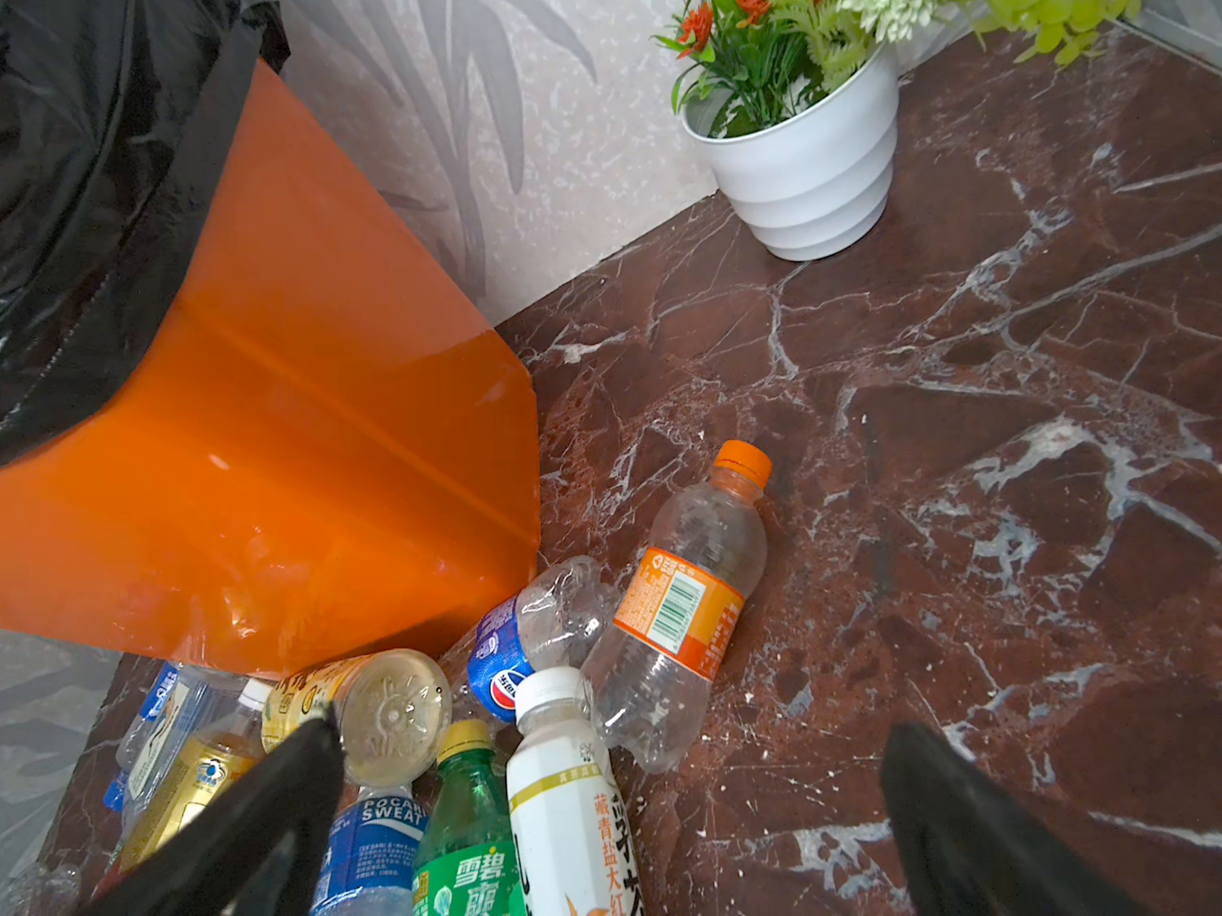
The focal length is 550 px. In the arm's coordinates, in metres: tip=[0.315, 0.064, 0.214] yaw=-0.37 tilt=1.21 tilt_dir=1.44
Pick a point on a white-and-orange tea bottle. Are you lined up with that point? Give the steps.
White-and-orange tea bottle: pixel (654, 663)
Going straight down, the gripper lands at: (853, 835)
Error right in the picture: about -0.061 m
Error up in the picture: about 0.061 m
Picture right, in the arm's axes = (cos(yaw), sin(yaw)) = (cos(-0.37), sin(-0.37)) = (0.932, -0.362)
Picture up, in the arm's axes = (-sin(yaw), cos(yaw)) = (0.362, 0.932)
Move = error right * picture right + error up * picture up = -0.061 * (0.932, -0.362) + 0.061 * (0.362, 0.932) = (-0.035, 0.079) m
New position = tip + move = (0.315, 0.064) + (-0.035, 0.079) = (0.280, 0.143) m
Length of the move = sqrt((-0.035)^2 + 0.079^2) = 0.086 m
Lined up (within 0.02 m)? 0.086 >= 0.02, so no
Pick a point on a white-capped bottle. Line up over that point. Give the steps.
White-capped bottle: pixel (567, 805)
Going straight down, the gripper lands at: (853, 835)
Error right in the picture: about -0.110 m
Error up in the picture: about 0.012 m
Picture right, in the arm's axes = (cos(yaw), sin(yaw)) = (cos(-0.37), sin(-0.37)) = (0.932, -0.362)
Picture up, in the arm's axes = (-sin(yaw), cos(yaw)) = (0.362, 0.932)
Move = error right * picture right + error up * picture up = -0.110 * (0.932, -0.362) + 0.012 * (0.362, 0.932) = (-0.098, 0.051) m
New position = tip + move = (0.315, 0.064) + (-0.098, 0.051) = (0.217, 0.115) m
Length of the move = sqrt((-0.098)^2 + 0.051^2) = 0.110 m
Lined up before the move (within 0.02 m)? 0.110 >= 0.02, so no
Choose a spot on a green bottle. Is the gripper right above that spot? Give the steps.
Green bottle: pixel (470, 873)
Going straight down, the gripper lands at: (853, 835)
Error right in the picture: about -0.161 m
Error up in the picture: about -0.010 m
Picture right, in the arm's axes = (cos(yaw), sin(yaw)) = (cos(-0.37), sin(-0.37)) = (0.932, -0.362)
Picture up, in the arm's axes = (-sin(yaw), cos(yaw)) = (0.362, 0.932)
Move = error right * picture right + error up * picture up = -0.161 * (0.932, -0.362) + (-0.010) * (0.362, 0.932) = (-0.154, 0.049) m
New position = tip + move = (0.315, 0.064) + (-0.154, 0.049) = (0.161, 0.113) m
Length of the move = sqrt((-0.154)^2 + 0.049^2) = 0.162 m
Lined up (within 0.02 m)? 0.162 >= 0.02, so no
